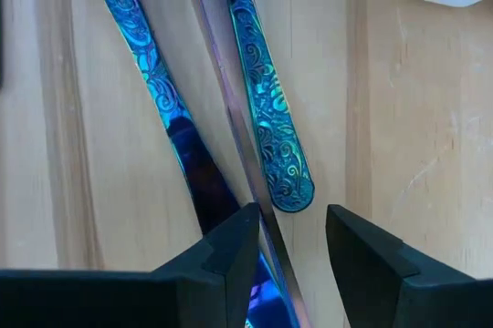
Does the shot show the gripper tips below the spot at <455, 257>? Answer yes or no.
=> No
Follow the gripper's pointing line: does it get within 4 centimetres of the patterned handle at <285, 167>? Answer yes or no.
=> Yes
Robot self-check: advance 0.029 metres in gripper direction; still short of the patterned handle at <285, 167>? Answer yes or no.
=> No
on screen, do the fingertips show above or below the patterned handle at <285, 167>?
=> Below
